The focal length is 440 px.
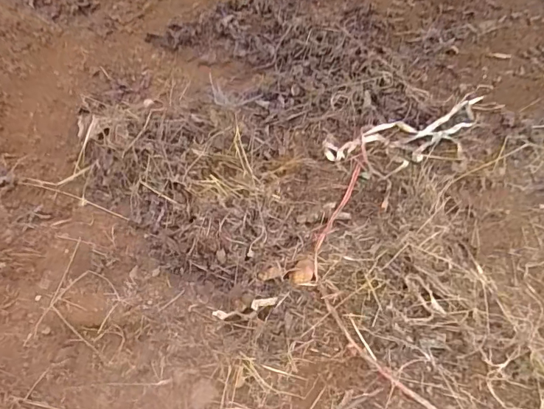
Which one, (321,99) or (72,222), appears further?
(321,99)

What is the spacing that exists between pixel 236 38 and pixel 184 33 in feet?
0.513

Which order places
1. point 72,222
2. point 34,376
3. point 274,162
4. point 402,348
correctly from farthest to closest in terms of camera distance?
point 274,162 → point 72,222 → point 402,348 → point 34,376

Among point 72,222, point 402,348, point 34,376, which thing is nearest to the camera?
point 34,376

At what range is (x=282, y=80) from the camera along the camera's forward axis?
1.204 metres

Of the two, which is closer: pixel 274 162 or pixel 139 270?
pixel 139 270

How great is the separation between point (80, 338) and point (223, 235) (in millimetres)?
346

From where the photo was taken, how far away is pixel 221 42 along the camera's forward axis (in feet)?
4.281

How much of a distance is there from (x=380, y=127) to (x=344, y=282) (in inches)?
18.66

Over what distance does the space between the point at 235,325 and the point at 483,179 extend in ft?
2.448

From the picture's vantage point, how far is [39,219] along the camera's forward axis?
978mm

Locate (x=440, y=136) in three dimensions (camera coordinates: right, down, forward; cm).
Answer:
(46.3, -18.7, 120.0)

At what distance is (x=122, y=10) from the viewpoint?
1.339 m

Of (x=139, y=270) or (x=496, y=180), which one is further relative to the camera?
(x=496, y=180)

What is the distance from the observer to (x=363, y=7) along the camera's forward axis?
1.421m

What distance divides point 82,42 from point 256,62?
0.504 metres

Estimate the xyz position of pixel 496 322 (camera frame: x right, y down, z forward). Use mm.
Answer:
(468, 247, 911)

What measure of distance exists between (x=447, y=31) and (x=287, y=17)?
1.771 feet

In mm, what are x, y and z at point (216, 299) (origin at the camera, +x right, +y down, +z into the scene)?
(-120, 204, 941)

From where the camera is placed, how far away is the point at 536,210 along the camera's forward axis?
3.632 ft

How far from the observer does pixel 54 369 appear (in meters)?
0.813

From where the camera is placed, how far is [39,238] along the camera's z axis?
96.0 cm

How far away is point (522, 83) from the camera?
52.54 inches
